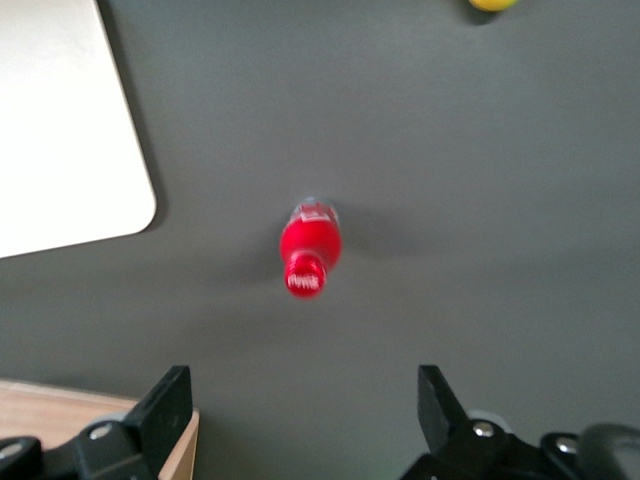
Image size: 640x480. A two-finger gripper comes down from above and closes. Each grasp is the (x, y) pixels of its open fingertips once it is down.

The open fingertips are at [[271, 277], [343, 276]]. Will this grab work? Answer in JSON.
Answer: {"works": true}

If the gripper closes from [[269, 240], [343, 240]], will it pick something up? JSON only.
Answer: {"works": false, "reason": "slips"}

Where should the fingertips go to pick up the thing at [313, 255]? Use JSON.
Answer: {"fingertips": [[272, 254], [340, 259]]}

